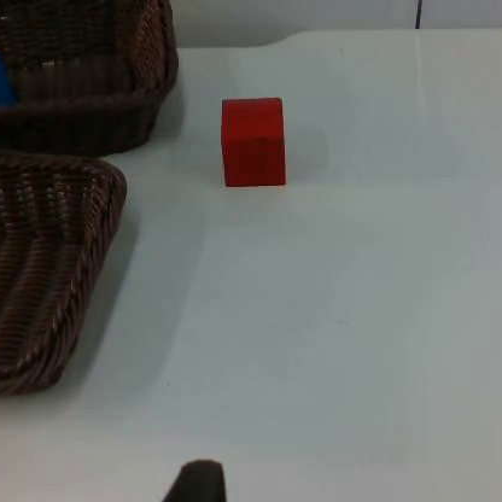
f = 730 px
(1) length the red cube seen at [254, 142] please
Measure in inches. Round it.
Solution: 3
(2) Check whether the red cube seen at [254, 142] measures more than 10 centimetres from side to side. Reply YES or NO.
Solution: NO
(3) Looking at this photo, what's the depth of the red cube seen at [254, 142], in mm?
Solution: 557
